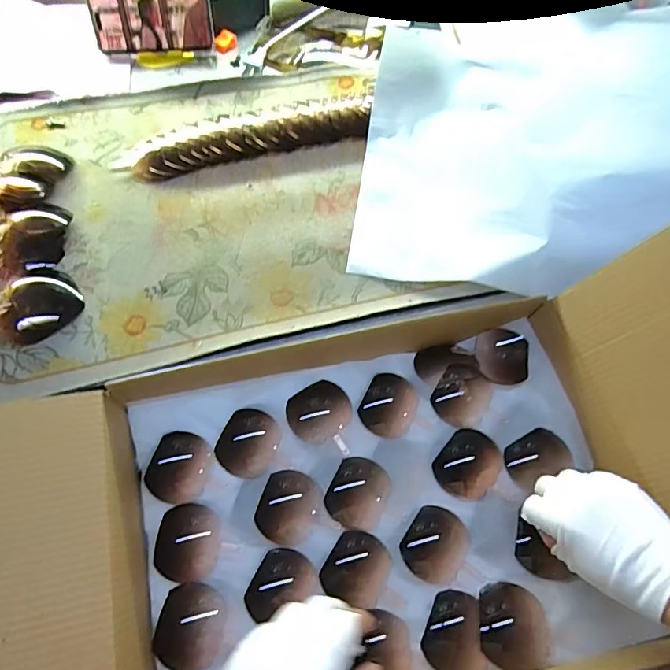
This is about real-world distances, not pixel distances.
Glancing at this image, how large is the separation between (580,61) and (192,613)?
30.68 inches

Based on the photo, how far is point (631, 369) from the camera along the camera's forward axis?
0.416 m

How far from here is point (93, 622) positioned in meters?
0.307

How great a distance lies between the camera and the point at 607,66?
61.6cm

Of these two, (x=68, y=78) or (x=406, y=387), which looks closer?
(x=406, y=387)

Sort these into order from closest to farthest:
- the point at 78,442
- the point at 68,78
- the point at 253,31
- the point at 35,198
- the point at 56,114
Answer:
1. the point at 78,442
2. the point at 35,198
3. the point at 56,114
4. the point at 68,78
5. the point at 253,31

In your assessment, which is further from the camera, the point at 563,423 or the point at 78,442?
the point at 563,423

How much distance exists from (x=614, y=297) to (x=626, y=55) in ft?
1.354

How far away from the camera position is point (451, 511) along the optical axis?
0.445m

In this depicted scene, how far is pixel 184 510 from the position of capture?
0.428 meters

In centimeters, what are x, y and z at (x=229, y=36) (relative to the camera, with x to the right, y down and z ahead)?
(-15.3, -42.7, 66.5)

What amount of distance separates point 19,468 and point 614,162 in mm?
672

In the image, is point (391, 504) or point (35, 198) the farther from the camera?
point (35, 198)

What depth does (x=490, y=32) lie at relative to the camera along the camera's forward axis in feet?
2.093

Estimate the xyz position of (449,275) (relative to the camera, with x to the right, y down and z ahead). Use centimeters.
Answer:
(11.8, -6.1, 48.1)

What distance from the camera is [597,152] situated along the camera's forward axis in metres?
0.549

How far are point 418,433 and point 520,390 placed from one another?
4.78 inches

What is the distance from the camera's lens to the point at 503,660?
1.294ft

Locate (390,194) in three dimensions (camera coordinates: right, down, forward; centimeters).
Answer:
(6.2, -15.9, 52.9)

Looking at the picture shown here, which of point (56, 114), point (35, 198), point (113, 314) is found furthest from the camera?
point (56, 114)

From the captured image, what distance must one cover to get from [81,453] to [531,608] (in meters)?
0.412

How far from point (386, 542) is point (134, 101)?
1.994 ft

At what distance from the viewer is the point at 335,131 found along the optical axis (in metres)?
0.579
